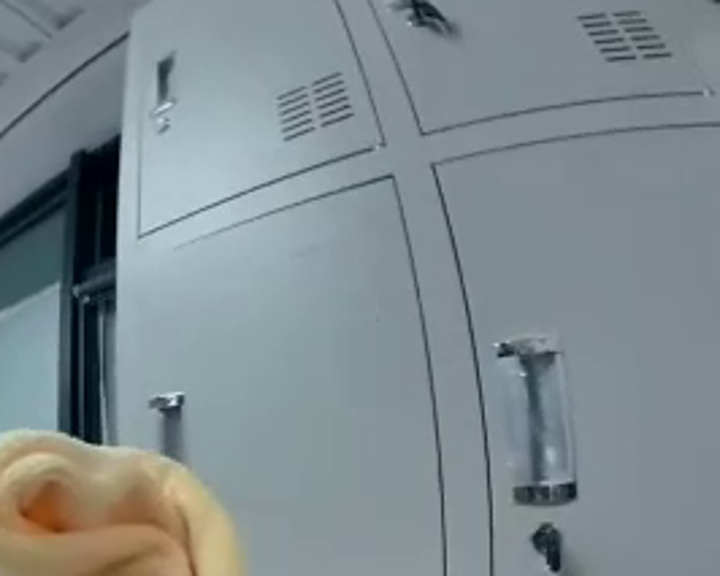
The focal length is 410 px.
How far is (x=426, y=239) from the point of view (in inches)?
13.17

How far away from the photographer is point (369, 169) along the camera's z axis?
0.367 metres

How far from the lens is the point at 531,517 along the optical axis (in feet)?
0.825

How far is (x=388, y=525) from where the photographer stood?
265 mm

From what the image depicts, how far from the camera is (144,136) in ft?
1.524

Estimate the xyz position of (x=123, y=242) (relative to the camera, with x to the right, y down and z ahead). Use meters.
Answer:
(-0.254, -0.064, 0.415)

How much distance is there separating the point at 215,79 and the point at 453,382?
0.417 metres

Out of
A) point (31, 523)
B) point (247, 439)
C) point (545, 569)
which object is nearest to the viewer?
point (31, 523)

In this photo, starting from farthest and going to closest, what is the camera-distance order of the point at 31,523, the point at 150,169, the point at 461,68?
the point at 150,169 → the point at 461,68 → the point at 31,523

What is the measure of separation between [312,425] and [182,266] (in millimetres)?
204

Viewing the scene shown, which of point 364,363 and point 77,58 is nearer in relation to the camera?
point 364,363

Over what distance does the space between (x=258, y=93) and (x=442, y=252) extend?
263 mm

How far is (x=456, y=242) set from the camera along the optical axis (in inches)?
12.94

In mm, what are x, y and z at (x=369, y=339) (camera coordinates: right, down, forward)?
(8, 38, 316)

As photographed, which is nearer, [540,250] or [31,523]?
[31,523]

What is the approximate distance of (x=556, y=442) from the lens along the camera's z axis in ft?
0.875

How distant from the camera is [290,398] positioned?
0.312 meters

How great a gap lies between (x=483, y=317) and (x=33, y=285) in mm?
2174

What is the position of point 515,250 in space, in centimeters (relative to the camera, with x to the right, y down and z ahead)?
(11.2, -2.9, 31.7)

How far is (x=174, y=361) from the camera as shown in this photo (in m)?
0.347

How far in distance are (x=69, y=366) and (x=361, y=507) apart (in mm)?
1441

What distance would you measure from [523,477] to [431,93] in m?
0.313

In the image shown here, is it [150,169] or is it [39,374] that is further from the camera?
[39,374]
